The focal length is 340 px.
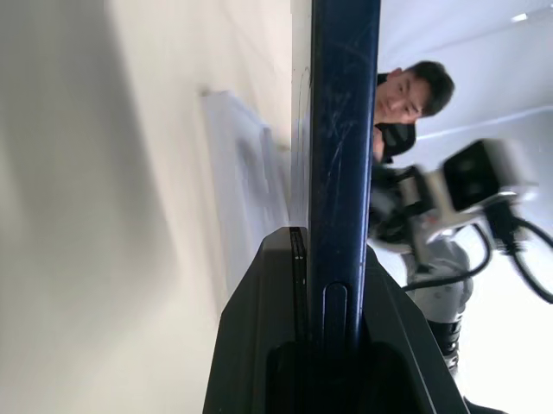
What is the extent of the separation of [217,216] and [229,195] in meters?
0.02

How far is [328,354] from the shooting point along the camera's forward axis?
0.06 metres

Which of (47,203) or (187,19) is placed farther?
(187,19)

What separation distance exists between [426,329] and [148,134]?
16.6 centimetres

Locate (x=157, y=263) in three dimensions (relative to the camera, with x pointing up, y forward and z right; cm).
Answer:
(-2.7, 17.1, -6.0)

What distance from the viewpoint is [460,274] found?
1.031 feet

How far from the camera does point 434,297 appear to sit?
0.32 meters

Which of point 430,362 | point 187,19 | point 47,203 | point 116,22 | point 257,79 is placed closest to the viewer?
point 430,362

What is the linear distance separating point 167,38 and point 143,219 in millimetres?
128

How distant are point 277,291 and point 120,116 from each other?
138 millimetres

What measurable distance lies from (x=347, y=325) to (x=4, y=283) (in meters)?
0.11

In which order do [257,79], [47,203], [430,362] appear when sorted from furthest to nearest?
[257,79], [47,203], [430,362]

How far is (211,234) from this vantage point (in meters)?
0.23

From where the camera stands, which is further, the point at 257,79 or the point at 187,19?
the point at 257,79

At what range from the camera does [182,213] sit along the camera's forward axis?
0.20 meters

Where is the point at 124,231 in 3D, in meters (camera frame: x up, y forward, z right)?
(-0.010, 0.154, -0.069)

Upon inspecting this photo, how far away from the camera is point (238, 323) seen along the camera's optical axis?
63mm

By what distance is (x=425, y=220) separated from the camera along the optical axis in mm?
263

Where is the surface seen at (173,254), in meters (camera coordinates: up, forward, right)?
(-0.025, 0.184, -0.056)

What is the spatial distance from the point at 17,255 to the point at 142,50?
0.13 metres

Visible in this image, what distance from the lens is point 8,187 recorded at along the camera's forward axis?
0.358 ft

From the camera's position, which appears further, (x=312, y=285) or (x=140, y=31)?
(x=140, y=31)

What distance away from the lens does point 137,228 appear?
0.16 metres
